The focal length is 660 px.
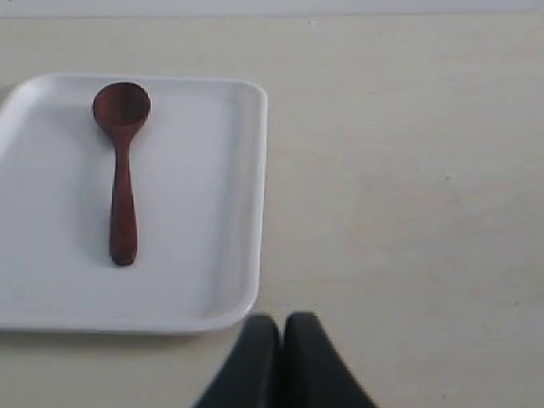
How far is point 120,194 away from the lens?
0.420 metres

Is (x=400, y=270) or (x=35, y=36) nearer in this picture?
(x=400, y=270)

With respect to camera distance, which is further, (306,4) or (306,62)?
(306,4)

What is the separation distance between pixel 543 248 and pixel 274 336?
13.35 inches

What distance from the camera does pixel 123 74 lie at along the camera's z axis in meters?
0.563

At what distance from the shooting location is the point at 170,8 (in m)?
0.652

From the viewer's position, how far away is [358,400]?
0.285 feet

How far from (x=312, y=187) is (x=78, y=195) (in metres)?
0.154

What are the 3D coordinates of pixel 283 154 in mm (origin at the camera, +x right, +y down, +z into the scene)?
(8, -36, 476)

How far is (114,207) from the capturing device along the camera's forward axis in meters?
0.409

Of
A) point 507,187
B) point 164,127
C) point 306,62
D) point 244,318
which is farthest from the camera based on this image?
point 306,62

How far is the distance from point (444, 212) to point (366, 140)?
0.313 ft

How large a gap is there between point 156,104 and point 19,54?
6.10 inches

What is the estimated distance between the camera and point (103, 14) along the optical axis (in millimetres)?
649

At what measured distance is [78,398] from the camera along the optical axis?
311mm

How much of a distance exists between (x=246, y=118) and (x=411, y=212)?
0.519 feet

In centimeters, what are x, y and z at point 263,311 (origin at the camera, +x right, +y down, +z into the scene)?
(-0.5, 5.8, 35.5)

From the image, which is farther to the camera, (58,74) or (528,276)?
(58,74)

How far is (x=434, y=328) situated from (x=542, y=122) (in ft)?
0.833

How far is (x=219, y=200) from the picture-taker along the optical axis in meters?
0.430

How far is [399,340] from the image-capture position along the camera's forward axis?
1.121 feet

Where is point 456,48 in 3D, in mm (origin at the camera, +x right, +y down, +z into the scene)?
(178, -149, 627)

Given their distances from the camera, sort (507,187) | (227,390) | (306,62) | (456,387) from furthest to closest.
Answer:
(306,62) → (507,187) → (456,387) → (227,390)
